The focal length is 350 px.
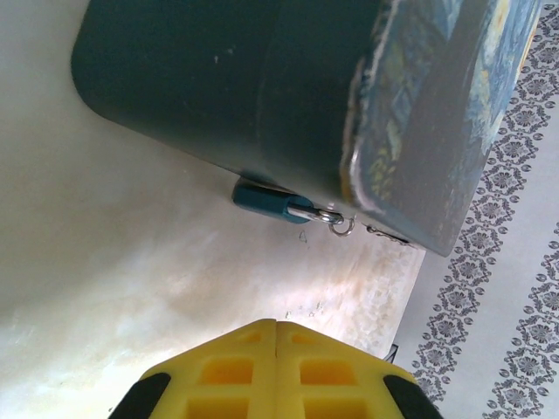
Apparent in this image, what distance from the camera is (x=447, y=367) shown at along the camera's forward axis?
2.096 ft

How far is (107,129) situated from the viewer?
91 millimetres

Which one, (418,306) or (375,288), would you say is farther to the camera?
(418,306)

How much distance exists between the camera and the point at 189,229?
0.126 metres

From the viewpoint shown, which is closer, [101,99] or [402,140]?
[402,140]

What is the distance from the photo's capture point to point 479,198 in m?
0.646

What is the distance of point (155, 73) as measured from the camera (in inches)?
2.46

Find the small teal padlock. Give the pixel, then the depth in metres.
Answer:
[260,202], 0.134 metres

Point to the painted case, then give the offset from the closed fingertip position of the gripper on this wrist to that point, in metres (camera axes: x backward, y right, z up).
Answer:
[262,87], offset (0.048, -0.002, 0.051)

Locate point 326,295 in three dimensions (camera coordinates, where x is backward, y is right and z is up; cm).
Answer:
(-26.6, 4.1, -6.4)

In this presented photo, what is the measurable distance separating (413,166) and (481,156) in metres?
0.112

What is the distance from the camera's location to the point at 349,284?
11.96 inches

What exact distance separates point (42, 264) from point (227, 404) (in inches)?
2.46

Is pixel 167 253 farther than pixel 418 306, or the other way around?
pixel 418 306

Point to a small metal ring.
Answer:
(343, 227)

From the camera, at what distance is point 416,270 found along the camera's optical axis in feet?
1.895

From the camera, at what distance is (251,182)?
0.456 feet

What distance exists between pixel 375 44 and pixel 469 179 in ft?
0.406

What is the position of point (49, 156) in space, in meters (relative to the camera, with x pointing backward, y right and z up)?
(-0.082, -0.054, 0.013)
